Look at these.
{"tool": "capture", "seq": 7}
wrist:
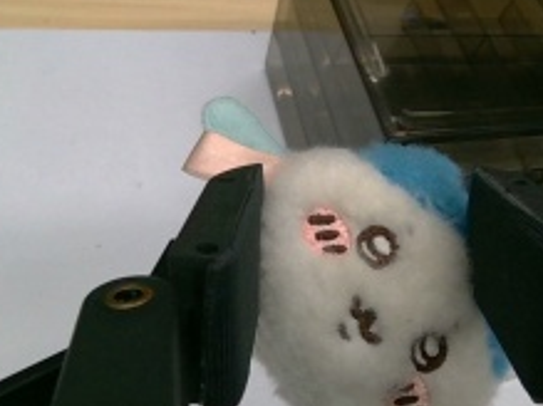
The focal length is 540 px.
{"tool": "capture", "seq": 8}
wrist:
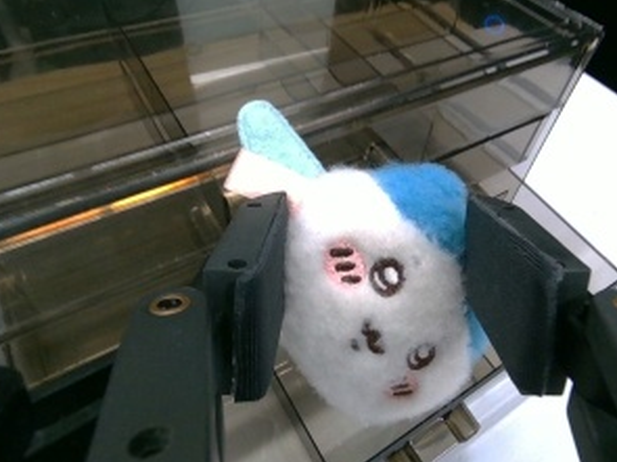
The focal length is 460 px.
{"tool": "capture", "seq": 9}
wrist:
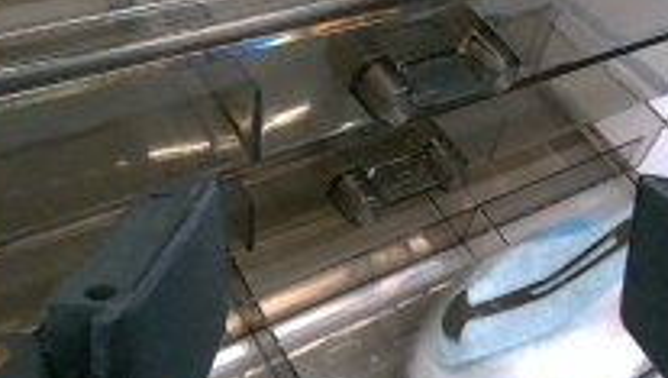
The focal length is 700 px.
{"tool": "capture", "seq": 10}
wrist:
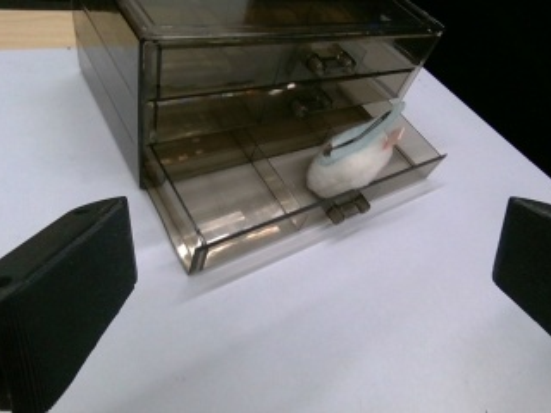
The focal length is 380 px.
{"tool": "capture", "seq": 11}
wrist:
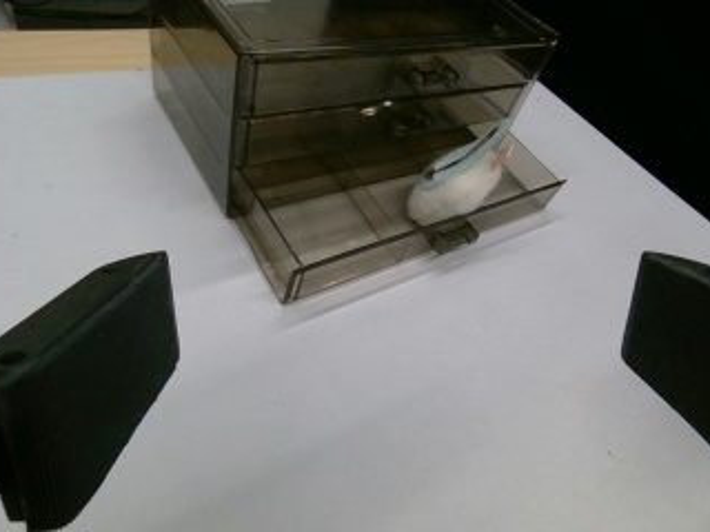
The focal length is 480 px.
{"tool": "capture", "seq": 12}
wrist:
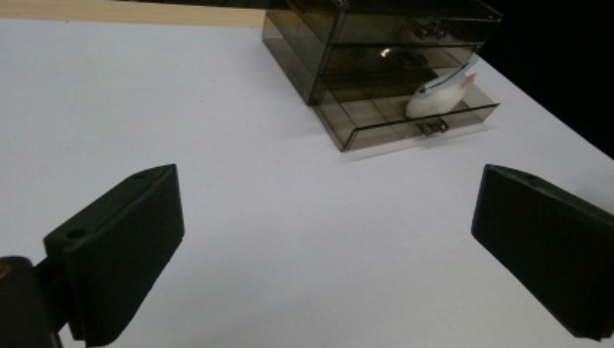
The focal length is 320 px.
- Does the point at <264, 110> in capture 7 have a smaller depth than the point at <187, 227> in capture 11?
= no
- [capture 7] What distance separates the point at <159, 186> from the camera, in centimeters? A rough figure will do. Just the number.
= 28
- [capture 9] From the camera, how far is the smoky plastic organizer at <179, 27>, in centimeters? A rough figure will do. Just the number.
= 11
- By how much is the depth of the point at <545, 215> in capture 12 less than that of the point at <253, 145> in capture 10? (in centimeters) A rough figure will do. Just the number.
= 20
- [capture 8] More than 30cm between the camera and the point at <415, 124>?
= no
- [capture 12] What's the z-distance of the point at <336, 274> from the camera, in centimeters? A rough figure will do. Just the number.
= 22
